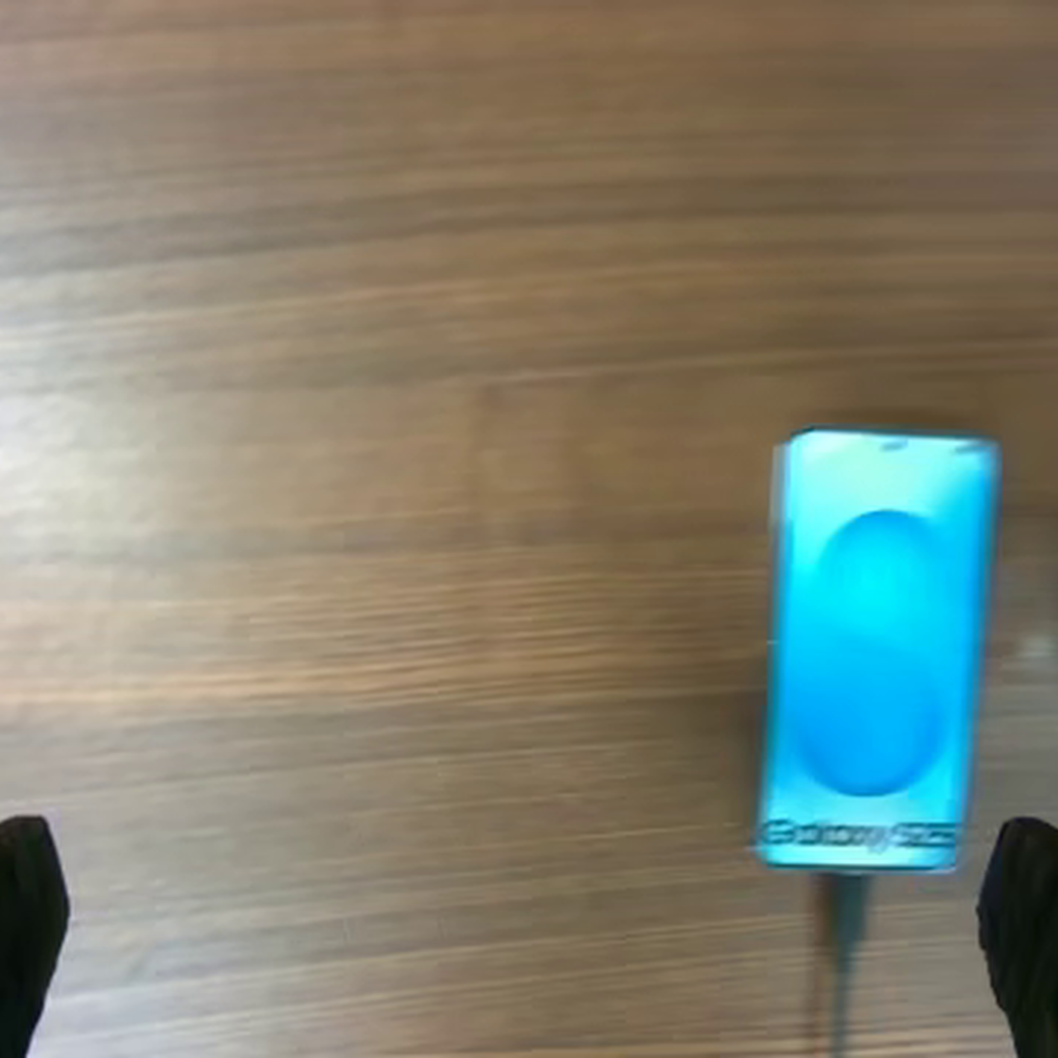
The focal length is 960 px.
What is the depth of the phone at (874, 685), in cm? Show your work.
Real span ≈ 14.5 cm
Endpoints: (864, 872), (889, 432)
Span in pixels = √((889 - 864)² + (872 - 432)²) = 441 px
Distance = focal length × real span / span in pixels = 960 × 14.5 / 441 = 31.6 cm
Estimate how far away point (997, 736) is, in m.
0.324
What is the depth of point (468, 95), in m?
0.293
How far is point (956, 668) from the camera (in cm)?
31.1
